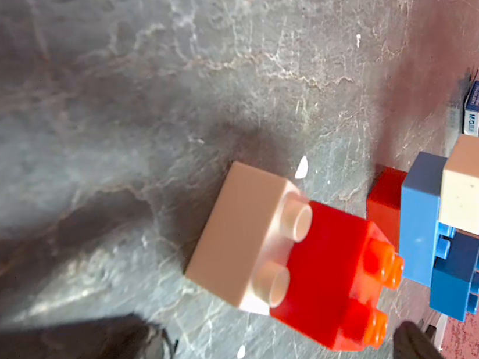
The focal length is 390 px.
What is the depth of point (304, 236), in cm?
10.5
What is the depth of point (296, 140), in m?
0.140
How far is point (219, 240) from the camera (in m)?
0.103
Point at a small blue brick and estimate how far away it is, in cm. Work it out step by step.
Pixel: (421, 186)
Opposite edges: (412, 280), (426, 153)
Size in pixels = sqrt((426 - 412)^2 + (280 - 153)^2) = 128 px
Actual size ≈ 7.0 cm
Depth = focal length * actual size / size in pixels = 390 * 7.0 / 128 = 21.3 cm
